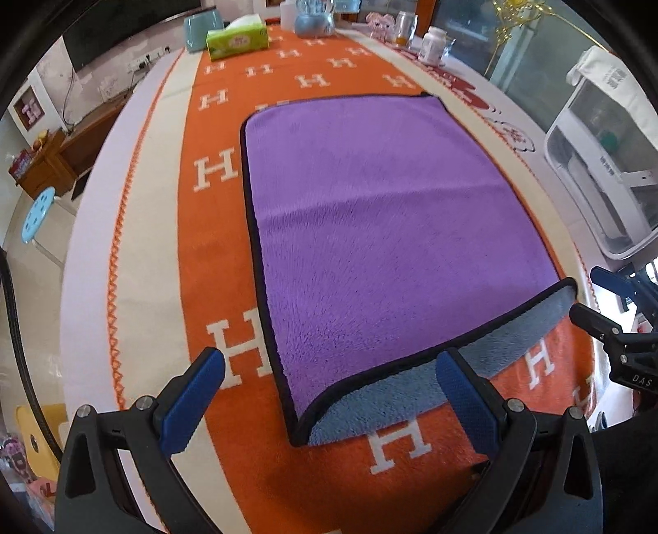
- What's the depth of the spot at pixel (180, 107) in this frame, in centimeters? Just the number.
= 27.0
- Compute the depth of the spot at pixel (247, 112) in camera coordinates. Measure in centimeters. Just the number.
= 25.7
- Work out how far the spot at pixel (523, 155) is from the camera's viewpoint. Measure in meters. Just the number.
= 0.277
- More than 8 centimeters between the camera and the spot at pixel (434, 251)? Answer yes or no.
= yes
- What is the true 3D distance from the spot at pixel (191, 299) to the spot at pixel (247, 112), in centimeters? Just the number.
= 24.1
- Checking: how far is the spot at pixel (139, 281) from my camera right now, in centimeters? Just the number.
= 16.9
